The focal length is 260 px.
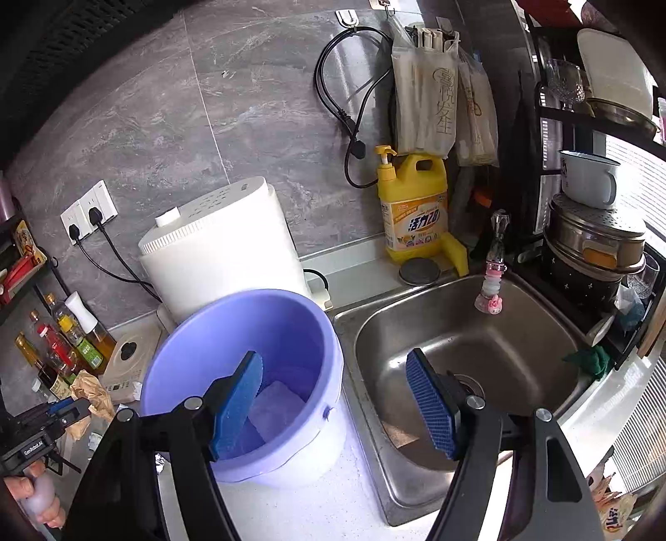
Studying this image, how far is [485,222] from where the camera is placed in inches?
18.98

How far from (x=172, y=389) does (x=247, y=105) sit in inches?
17.76

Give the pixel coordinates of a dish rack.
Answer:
(601, 127)

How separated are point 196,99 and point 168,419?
0.494 metres

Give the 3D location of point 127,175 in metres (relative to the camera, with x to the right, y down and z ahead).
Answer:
(-0.407, -0.217, 0.348)

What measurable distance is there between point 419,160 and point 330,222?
221 mm

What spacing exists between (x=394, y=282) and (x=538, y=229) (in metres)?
0.335

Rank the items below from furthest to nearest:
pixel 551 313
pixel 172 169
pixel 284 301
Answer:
pixel 172 169 → pixel 551 313 → pixel 284 301

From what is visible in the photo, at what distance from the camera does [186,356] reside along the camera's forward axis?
0.244 meters

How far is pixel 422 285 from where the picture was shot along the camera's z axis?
1.503 ft

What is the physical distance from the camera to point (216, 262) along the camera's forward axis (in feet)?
0.853

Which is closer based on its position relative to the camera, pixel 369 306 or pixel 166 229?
pixel 166 229

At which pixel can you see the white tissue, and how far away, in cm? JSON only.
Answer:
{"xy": [274, 408], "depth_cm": 30.6}

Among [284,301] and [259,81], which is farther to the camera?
[259,81]

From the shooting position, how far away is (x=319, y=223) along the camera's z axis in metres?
0.514

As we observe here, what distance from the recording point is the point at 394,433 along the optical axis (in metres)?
0.399

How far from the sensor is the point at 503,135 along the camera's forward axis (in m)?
0.366

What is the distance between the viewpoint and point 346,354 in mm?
382

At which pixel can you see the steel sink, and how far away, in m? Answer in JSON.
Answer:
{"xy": [458, 333], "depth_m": 0.515}

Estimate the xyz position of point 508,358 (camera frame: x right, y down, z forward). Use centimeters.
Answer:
(36.6, 15.3, 42.7)
